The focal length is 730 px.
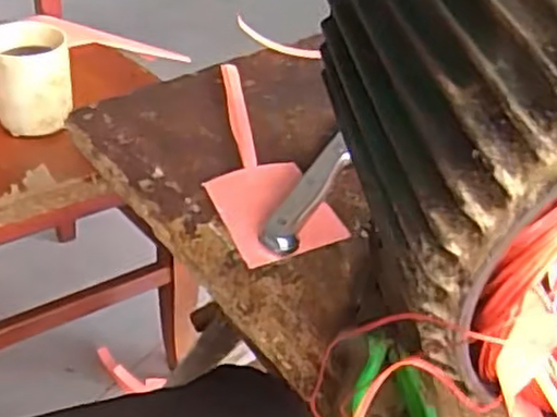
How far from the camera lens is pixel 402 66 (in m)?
0.288

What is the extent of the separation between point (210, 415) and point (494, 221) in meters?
0.295

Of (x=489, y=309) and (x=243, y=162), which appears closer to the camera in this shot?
(x=489, y=309)

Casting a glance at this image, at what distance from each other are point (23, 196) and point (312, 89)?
0.323 metres

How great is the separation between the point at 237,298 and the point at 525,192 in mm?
234

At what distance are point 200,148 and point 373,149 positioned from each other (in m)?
0.252

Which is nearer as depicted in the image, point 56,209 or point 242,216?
point 242,216

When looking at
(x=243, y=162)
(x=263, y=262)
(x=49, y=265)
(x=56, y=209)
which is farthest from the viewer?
(x=49, y=265)

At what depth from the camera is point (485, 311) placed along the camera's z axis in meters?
0.234

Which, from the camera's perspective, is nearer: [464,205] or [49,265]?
[464,205]

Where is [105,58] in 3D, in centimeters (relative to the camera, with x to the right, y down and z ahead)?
(-23.3, -20.2, 98.9)

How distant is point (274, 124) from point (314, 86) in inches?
2.65

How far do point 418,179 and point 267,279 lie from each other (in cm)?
19.1

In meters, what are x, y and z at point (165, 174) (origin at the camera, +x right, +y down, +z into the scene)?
(-0.077, -0.023, 0.500)

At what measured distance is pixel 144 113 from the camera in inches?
21.99

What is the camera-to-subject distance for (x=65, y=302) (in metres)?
0.886

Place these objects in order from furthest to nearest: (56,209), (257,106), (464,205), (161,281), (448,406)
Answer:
(161,281)
(56,209)
(257,106)
(448,406)
(464,205)

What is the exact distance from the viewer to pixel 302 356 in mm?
388

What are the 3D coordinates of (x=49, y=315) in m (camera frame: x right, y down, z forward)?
(-0.272, 0.127, 0.875)

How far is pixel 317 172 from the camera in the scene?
0.486 meters

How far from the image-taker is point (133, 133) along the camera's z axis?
1.764 ft

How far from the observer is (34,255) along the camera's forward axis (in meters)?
1.307

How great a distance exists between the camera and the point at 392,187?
27.5 centimetres
